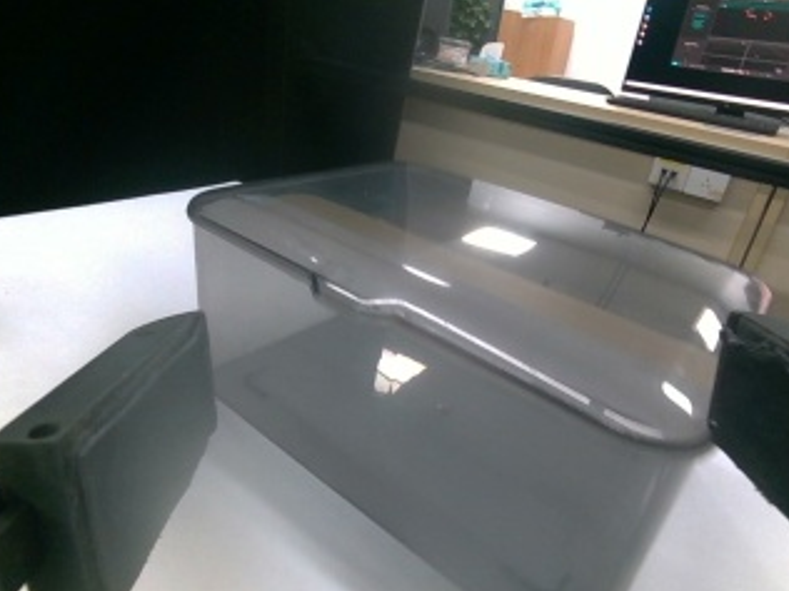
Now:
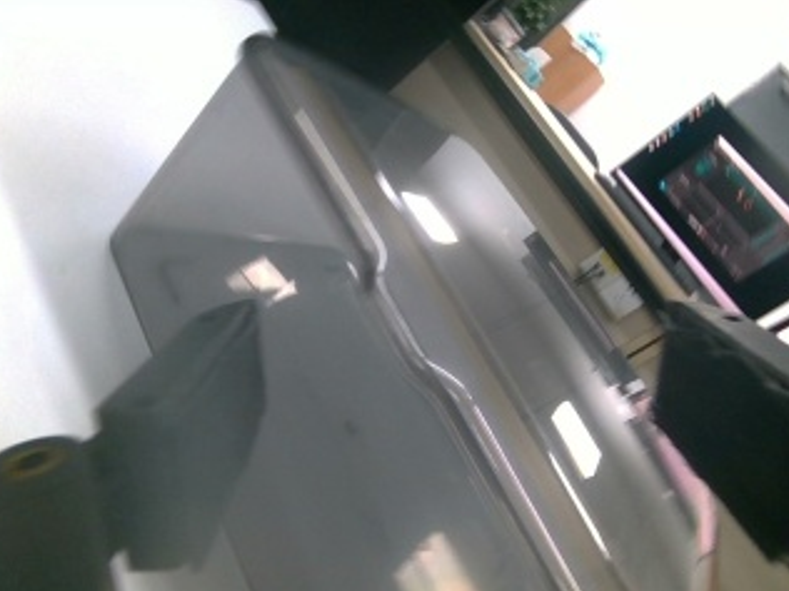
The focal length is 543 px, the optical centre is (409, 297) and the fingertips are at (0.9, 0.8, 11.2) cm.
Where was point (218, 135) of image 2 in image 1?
[217, 273]
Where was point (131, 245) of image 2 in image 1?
[218, 378]
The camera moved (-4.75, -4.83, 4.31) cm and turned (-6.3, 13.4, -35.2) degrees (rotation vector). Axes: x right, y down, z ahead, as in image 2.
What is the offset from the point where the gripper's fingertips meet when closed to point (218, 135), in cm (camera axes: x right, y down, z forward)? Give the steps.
Match in image 1: (217, 273)
Lens distortion: small
With the camera's turn undone = (217, 273) rotated by (6.3, -13.4, 35.2) degrees = (138, 47)
Parallax in y = 47 - 135 = -88 px
Pixels from centre = 47 - 297 = -250 px
Depth = (focal length * move down - pixels from centre * move ahead) / parallax = (543 * (-4.83) - (-250) * 4.31) / (-88) = (-2622.69 - (-1077.5)) / (-88) = -1545.19 / (-88) = 17.6 cm
Right of the camera = (x - centre x) * depth / focal length = (218 - 409) * 17.6 / 543 = -6.2 cm
Down from the camera = (y - centre y) * depth / focal length = (135 - 297) * 17.6 / 543 = -5.3 cm
From the fingertips = (right, down, depth) - fingertips = (-6.2, -5.3, 17.6) - (0.9, 0.8, 11.2) = (-7.1, -6.1, 6.4) cm
Between the fingers? no
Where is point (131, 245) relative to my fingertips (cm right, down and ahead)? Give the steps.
Match in image 1: (218, 378)
Lens distortion: small
With the camera's turn undone = (218, 378) rotated by (6.3, -13.4, 35.2) degrees = (72, 146)
Parallax in y = 146 - 245 = -99 px
Pixels from centre = 146 - 297 = -151 px
Depth = (focal length * move down - pixels from centre * move ahead) / parallax = (543 * (-4.83) - (-151) * 4.31) / (-99) = (-2622.69 - (-650.81)) / (-99) = -1971.88 / (-99) = 19.9 cm
Right of the camera = (x - centre x) * depth / focal length = (131 - 409) * 19.9 / 543 = -10.2 cm
Down from the camera = (y - centre y) * depth / focal length = (245 - 297) * 19.9 / 543 = -1.9 cm
From the fingertips = (right, down, depth) - fingertips = (-10.2, -1.9, 19.9) - (0.9, 0.8, 11.2) = (-11.1, -2.7, 8.7) cm
Between the fingers? no
